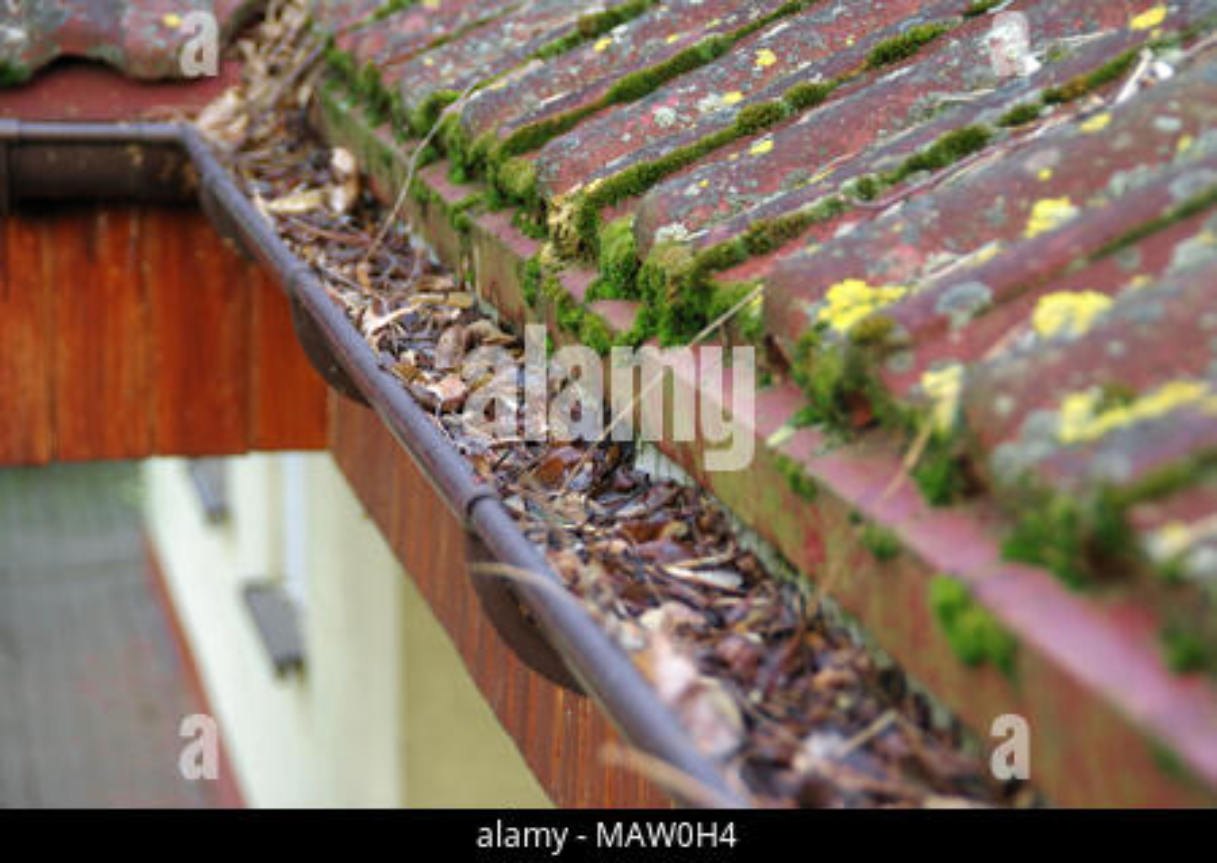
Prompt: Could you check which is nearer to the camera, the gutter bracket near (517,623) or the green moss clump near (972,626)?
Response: the green moss clump

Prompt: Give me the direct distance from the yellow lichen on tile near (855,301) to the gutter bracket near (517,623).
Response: roughly 23.2 cm

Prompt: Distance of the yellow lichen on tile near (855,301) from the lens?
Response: roughly 101.0 cm

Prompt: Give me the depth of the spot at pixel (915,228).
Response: roughly 104.6 cm

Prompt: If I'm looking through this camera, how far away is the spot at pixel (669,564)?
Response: roughly 105.8 cm

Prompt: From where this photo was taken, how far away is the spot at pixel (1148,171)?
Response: roughly 100.1 cm

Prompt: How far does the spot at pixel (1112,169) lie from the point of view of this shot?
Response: roughly 101.9 cm

